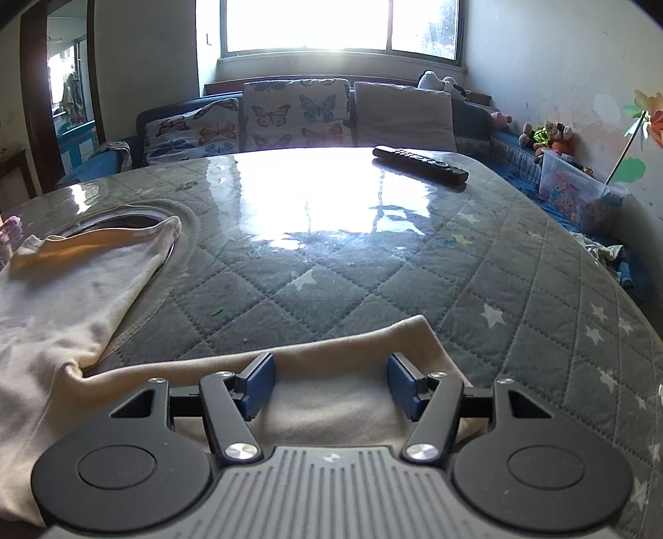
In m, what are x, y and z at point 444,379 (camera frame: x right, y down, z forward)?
(0.035, 0.029, 0.089)

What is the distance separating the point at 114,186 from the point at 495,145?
6.487 feet

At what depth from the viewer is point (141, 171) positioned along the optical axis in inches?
18.77

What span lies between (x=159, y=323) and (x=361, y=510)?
19.6cm

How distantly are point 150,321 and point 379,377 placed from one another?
160 mm

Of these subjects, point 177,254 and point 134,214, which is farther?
point 134,214

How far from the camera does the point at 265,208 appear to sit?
0.324 meters

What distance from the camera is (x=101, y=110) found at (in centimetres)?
142.6

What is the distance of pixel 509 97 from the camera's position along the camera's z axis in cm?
159.3

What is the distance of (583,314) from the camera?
199 millimetres

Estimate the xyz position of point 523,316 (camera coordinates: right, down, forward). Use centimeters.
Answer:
(14.4, 2.2, 20.0)

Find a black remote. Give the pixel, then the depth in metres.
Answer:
(420, 163), 0.432 metres

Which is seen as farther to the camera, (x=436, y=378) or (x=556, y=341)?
(x=556, y=341)

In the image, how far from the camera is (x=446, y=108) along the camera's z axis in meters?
1.538

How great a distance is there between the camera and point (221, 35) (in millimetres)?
1783

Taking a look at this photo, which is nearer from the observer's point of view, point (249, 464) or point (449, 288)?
point (249, 464)

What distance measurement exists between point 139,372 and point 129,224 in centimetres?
27.2

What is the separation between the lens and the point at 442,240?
0.278 metres
